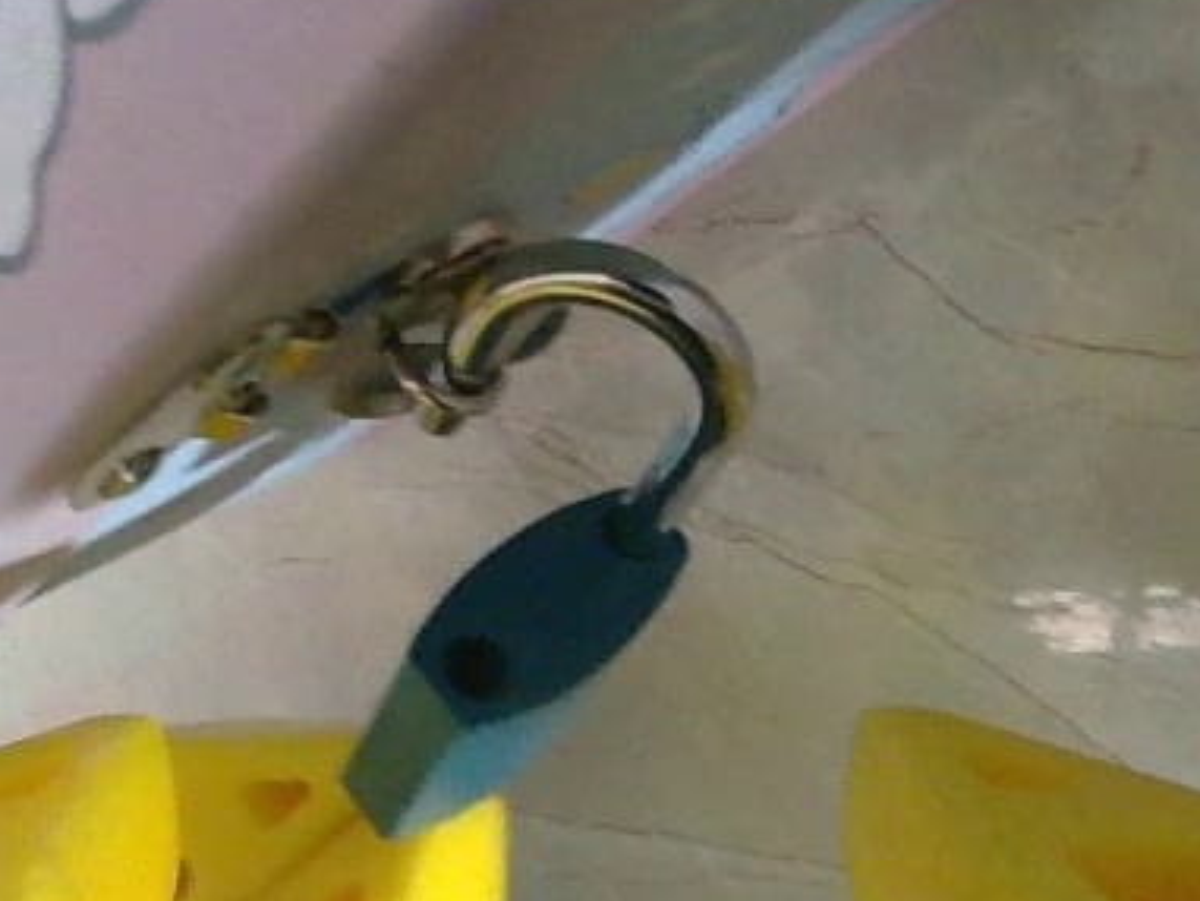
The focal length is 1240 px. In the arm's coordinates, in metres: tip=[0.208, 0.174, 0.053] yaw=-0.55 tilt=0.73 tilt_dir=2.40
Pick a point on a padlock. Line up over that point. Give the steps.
Padlock: at (527, 628)
Going straight down, the gripper lands at: (800, 541)
Error right in the picture ≈ 0.000 m
Error up in the picture ≈ 0.012 m, ignoring height (the point only appears below the landing spot because of the viewpoint)
Picture right, in the arm's axes = (cos(yaw), sin(yaw)) = (cos(-0.55), sin(-0.55)) = (0.853, -0.523)
Picture up, in the arm's axes = (-sin(yaw), cos(yaw)) = (0.523, 0.853)
Move = error right × picture right + error up × picture up = 0.000 × (0.853, -0.523) + 0.012 × (0.523, 0.853) = (0.006, 0.010) m
Target = tip + move = (0.208, 0.174) + (0.006, 0.010) = (0.214, 0.184) m
Distance to move = √(0.006² + 0.010²) = 0.012 m
Lined up to begin with (within 0.02 m)? 0.012 < 0.02, so yes
